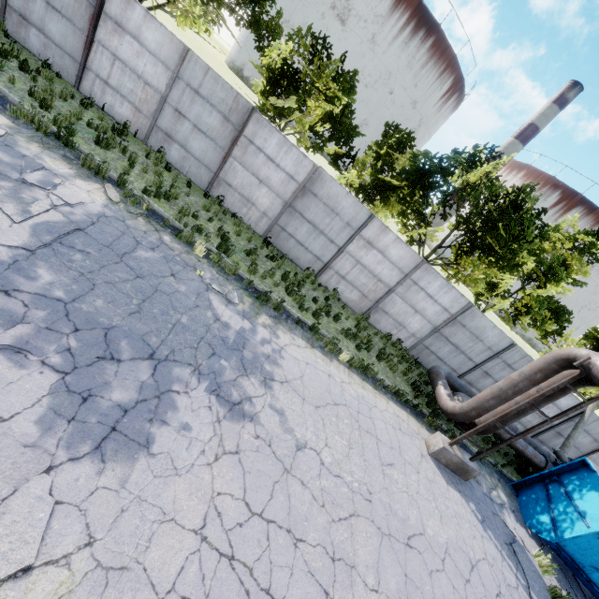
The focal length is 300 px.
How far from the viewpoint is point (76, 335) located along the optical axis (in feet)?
16.3

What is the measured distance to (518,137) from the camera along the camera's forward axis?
5909cm

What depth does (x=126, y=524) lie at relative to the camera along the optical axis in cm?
377

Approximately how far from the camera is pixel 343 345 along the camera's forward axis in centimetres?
1093

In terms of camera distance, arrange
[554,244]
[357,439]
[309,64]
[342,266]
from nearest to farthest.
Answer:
[357,439], [342,266], [309,64], [554,244]

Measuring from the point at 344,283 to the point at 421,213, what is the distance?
5135 mm

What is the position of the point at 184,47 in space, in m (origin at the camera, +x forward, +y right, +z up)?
(10.13, -3.88, 8.53)

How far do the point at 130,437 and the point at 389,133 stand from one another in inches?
581

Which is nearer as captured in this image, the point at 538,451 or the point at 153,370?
the point at 153,370

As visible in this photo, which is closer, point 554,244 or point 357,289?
point 357,289

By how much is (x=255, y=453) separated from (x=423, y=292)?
10.2 m

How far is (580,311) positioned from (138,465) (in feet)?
333

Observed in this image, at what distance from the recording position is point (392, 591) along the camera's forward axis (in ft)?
18.0

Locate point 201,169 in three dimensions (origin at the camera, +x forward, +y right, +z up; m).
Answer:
(11.95, -3.90, 5.17)

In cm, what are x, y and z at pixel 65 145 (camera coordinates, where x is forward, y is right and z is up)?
(832, -649, 428)

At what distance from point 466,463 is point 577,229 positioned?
16187 millimetres

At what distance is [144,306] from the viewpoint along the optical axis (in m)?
6.30

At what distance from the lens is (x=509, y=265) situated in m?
13.1

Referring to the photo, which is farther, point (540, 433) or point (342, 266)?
point (540, 433)

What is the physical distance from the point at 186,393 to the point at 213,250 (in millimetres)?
5139

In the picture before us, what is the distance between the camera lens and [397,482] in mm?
7641

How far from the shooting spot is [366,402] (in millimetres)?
9273

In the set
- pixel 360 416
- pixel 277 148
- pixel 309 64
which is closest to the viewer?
pixel 360 416
